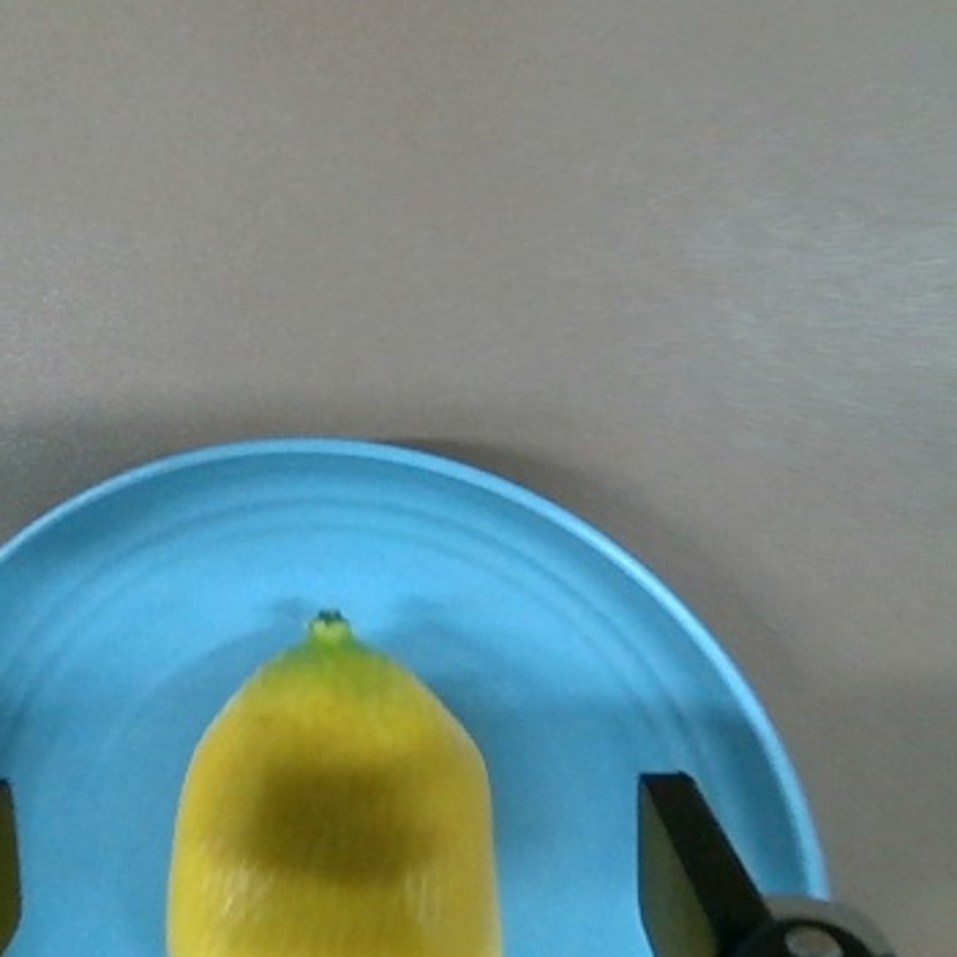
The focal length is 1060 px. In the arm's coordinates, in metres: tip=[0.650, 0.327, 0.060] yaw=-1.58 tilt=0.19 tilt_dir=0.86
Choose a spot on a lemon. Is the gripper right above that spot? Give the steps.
Lemon: at (333, 925)
Going straight down, the gripper lands at: (341, 768)
Offset right in the picture ≈ 0.001 m
Offset up in the picture ≈ -0.021 m
Picture right, in the arm's axes = (cos(yaw), sin(yaw)) = (cos(-1.58), sin(-1.58)) = (-0.009, -1.000)
Picture up, in the arm's axes = (-sin(yaw), cos(yaw)) = (1.000, -0.009)
Move = offset right × picture right + offset up × picture up = 0.001 × (-0.009, -1.000) + (-0.021) × (1.000, -0.009) = (-0.021, -0.001) m
New position = tip + move = (0.650, 0.327) + (-0.021, -0.001) = (0.629, 0.326) m
Distance to move = √((-0.021)² + (-0.001)²) = 0.021 m
Lined up (within 0.02 m)? 0.021 ≥ 0.02, so no
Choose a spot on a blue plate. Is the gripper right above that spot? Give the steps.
Blue plate: at (80, 661)
Going straight down, the gripper lands at: (341, 768)
Offset right in the picture ≈ -0.062 m
Offset up in the picture ≈ 0.007 m
Picture right, in the arm's axes = (cos(yaw), sin(yaw)) = (cos(-1.58), sin(-1.58)) = (-0.009, -1.000)
Picture up, in the arm's axes = (-sin(yaw), cos(yaw)) = (1.000, -0.009)
Move = offset right × picture right + offset up × picture up = -0.062 × (-0.009, -1.000) + 0.007 × (1.000, -0.009) = (0.008, 0.062) m
New position = tip + move = (0.650, 0.327) + (0.008, 0.062) = (0.658, 0.389) m
Distance to move = √(0.008² + 0.062²) = 0.063 m
Lined up (within 0.02 m)? 0.063 ≥ 0.02, so no
